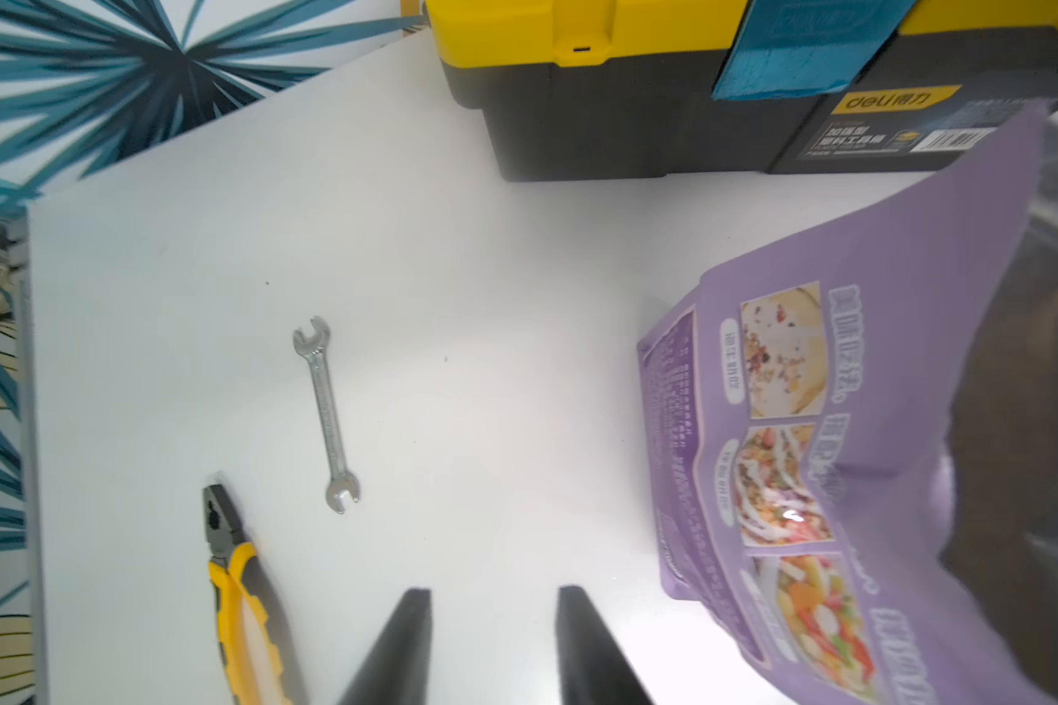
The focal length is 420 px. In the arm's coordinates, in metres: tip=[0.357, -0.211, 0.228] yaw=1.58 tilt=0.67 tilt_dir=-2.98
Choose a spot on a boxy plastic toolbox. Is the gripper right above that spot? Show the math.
Boxy plastic toolbox: pixel (605, 97)
Spot straight below the gripper: (528, 502)
Offset right in the image ≈ 0.052 m
Offset up in the image ≈ 0.220 m
Image right, in the arm's axes = (cos(yaw), sin(yaw)) = (cos(1.58), sin(1.58)) = (-0.009, 1.000)
Image up, in the arm's axes = (-sin(yaw), cos(yaw)) = (-1.000, -0.009)
Move = offset right × image right + offset up × image up = 0.052 × (-0.009, 1.000) + 0.220 × (-1.000, -0.009) = (-0.220, 0.050) m
New position = tip + move = (0.357, -0.211) + (-0.220, 0.050) = (0.137, -0.161) m
Length of the move = √((-0.220)² + 0.050²) = 0.226 m
Lined up (within 0.02 m)? 0.226 ≥ 0.02, so no
